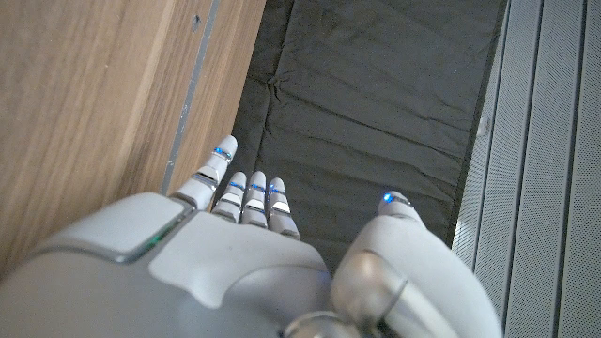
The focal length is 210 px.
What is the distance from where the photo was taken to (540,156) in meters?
1.177

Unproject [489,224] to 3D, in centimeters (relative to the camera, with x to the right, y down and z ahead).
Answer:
(125.4, 30.5, 135.0)

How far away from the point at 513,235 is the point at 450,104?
100.7 cm

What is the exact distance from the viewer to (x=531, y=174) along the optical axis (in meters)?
1.202

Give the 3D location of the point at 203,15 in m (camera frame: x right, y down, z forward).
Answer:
(-0.105, -0.165, 0.234)

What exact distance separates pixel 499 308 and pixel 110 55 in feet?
6.076

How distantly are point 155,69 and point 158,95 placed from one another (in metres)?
0.020

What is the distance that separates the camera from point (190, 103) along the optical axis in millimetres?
254

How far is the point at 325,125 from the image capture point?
0.670 m

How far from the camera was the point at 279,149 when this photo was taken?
2.060 ft

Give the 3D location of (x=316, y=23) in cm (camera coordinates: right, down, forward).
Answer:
(6.5, -44.2, 66.3)

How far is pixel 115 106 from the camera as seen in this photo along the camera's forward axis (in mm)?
144

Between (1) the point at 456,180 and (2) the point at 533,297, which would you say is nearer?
(1) the point at 456,180

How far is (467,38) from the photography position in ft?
2.556

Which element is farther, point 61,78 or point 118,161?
point 118,161

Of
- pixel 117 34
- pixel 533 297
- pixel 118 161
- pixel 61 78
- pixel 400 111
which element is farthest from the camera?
pixel 533 297

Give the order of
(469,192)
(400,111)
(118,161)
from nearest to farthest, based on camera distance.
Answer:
(118,161) < (400,111) < (469,192)

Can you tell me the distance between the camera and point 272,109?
2.046ft

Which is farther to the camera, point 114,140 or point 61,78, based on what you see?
point 114,140

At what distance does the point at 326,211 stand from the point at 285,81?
0.398m

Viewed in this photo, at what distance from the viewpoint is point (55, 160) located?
4.46 inches

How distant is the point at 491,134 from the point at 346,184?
1.470 m

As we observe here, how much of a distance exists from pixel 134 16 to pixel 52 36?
0.195 ft
